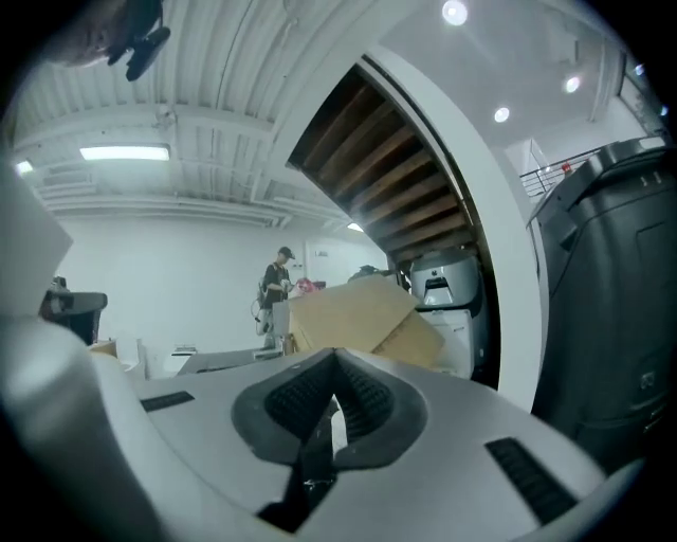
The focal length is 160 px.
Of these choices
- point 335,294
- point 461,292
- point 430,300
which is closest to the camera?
point 335,294

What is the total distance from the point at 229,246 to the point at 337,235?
2.409m

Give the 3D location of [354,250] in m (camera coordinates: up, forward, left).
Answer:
(0.504, 4.078, -0.455)

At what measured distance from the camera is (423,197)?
1.551 metres

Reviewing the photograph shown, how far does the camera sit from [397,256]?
8.464 feet

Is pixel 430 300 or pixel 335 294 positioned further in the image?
pixel 430 300

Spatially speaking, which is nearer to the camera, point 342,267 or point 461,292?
point 461,292

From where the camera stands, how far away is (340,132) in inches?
52.71

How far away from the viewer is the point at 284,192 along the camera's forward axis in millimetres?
2426

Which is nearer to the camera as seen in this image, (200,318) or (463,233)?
(463,233)

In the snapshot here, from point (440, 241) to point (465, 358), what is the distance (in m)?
1.812

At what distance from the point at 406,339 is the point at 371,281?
1.012 feet

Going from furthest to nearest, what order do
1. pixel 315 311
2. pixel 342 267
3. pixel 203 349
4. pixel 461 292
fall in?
pixel 342 267 → pixel 203 349 → pixel 461 292 → pixel 315 311

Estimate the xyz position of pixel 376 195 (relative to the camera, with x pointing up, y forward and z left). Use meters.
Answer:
(0.877, 1.753, -0.456)

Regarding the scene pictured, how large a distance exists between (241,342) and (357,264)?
9.829 feet

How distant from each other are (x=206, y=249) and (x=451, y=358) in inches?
127.54

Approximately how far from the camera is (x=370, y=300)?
0.606 metres

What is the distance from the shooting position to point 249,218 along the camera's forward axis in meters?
2.592

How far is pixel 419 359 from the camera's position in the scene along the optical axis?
489 mm

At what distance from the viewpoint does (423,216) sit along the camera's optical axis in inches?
68.22

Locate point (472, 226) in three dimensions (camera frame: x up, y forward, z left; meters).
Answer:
(0.531, 1.561, -1.632)

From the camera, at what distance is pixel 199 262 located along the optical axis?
6.930 ft

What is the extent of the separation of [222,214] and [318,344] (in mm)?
2938
